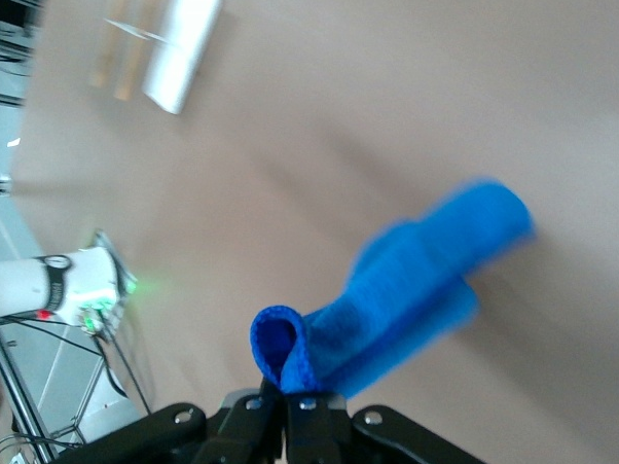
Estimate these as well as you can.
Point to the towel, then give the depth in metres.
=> (399, 291), 0.187 m
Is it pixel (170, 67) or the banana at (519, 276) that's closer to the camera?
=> Banana not visible
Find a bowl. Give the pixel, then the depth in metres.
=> Not in this picture
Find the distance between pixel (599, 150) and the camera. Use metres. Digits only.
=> 0.407
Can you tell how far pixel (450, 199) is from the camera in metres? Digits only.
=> 0.301
